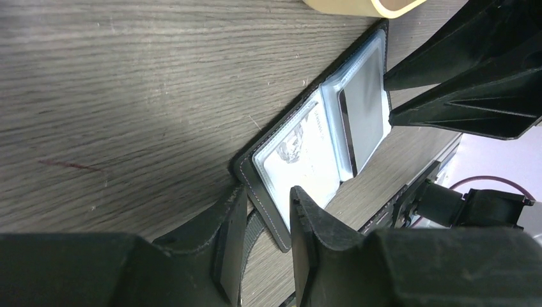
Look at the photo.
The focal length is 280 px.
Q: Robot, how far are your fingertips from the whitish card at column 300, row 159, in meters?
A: 0.034
